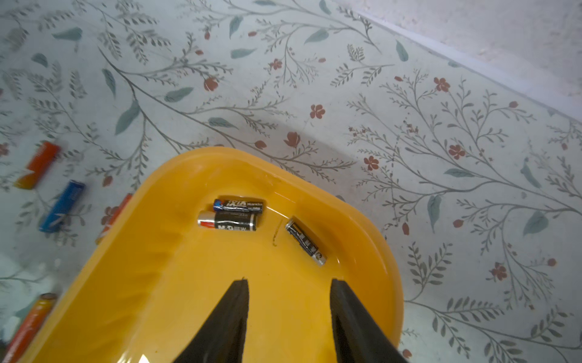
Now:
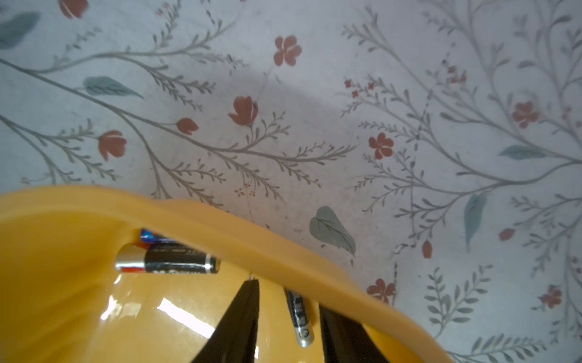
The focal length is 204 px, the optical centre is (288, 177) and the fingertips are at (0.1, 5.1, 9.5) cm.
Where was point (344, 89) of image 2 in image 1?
[348, 131]
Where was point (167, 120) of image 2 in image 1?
[250, 141]
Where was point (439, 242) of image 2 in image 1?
[413, 224]
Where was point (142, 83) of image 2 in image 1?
[239, 122]
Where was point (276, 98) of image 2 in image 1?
[310, 134]
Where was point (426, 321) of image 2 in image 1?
[410, 280]
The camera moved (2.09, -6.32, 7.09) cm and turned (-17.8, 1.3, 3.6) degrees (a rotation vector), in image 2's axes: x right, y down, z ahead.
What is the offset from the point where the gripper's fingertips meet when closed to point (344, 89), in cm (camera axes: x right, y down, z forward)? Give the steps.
Same point in image 1: (348, 131)
Lens distortion: small
Corrected for the turn = (348, 131) rotated by (17.8, -1.3, -3.6) degrees = (345, 53)
Shift in y = 53 − 89 = -36 px
Pixels from centre = 53 − 177 = -124 px
Depth = (focal length × move down − pixels from centre × move ahead) ÷ shift = (204 × (-6.32) − (-124) × 7.09) ÷ (-36) = (-1289.28 − (-879.16)) ÷ (-36) = -410.12 ÷ (-36) = 11.4 cm
Right of the camera ≈ 3.1 cm
Down from the camera ≈ -4.6 cm
Offset = (right, down, depth) − fingertips = (3.1, -4.6, 11.4) − (0.1, 5.1, 9.5) = (3.0, -9.7, 1.9) cm
Between the fingers? no
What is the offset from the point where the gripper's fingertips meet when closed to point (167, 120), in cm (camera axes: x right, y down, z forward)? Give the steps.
Same point in image 1: (250, 141)
Lens distortion: small
Corrected for the turn = (250, 141) rotated by (17.8, -1.3, -3.6) degrees = (236, 72)
Shift in x = 236 − 167 = 69 px
Pixels from centre = 236 − 288 = -52 px
Depth = (focal length × move right − pixels from centre × move ahead) ÷ shift = (204 × 2.09 − (-52) × 7.09) ÷ 69 = (426.36 − (-368.68)) ÷ 69 = 795.04 ÷ 69 = 11.5 cm
Right of the camera ≈ -6.9 cm
Down from the camera ≈ -3.0 cm
Offset = (right, down, depth) − fingertips = (-6.9, -3.0, 11.5) − (0.1, 5.1, 9.5) = (-7.0, -8.1, 2.0) cm
Between the fingers? no
